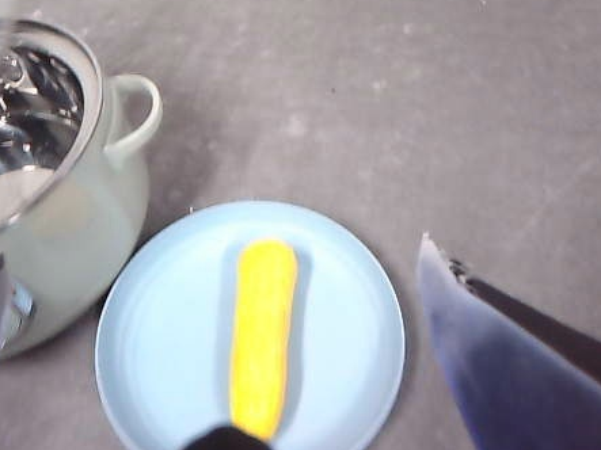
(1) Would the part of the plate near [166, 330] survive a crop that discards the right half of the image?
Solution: yes
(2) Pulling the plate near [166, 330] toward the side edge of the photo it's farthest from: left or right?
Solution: right
